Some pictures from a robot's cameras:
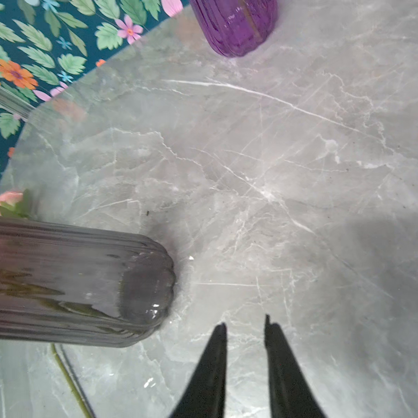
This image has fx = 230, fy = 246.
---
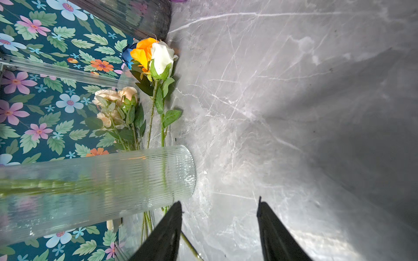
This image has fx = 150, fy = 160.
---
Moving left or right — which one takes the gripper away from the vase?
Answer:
right
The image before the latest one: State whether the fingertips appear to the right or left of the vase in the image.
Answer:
right
